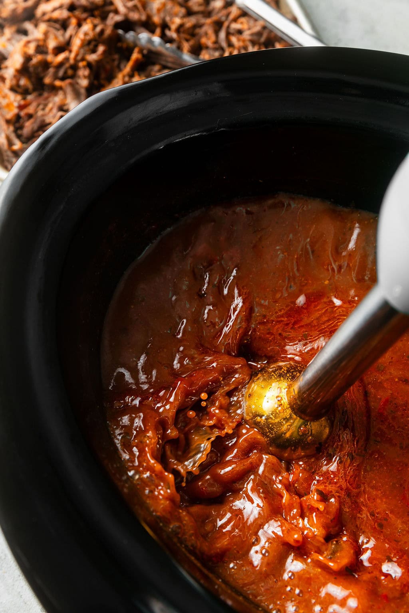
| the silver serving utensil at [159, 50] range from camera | 813 millimeters |
